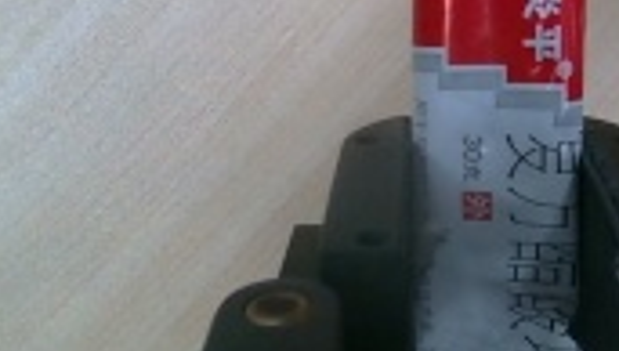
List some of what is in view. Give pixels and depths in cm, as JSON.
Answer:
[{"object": "red-and-white tube", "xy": [494, 63], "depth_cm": 9.2}]

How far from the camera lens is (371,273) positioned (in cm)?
7.6

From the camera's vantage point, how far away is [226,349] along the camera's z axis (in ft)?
0.223

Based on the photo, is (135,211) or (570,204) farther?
(135,211)

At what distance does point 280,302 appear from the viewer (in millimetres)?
75

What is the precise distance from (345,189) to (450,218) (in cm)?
1.6

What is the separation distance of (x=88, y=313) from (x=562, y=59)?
110 millimetres

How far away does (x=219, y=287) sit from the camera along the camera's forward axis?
16.5cm

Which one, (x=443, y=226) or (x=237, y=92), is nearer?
(x=443, y=226)

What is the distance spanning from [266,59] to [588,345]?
94mm

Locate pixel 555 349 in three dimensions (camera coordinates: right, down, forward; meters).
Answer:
(0.030, 0.021, 0.094)

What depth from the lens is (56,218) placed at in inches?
6.30

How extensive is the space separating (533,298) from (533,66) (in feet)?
0.093

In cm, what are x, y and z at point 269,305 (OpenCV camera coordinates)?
(-0.3, 1.2, 7.5)

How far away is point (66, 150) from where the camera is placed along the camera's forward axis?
0.522 feet

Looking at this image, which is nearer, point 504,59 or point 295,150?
point 504,59

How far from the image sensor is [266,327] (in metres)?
0.071

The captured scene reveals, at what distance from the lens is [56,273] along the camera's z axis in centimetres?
16.1
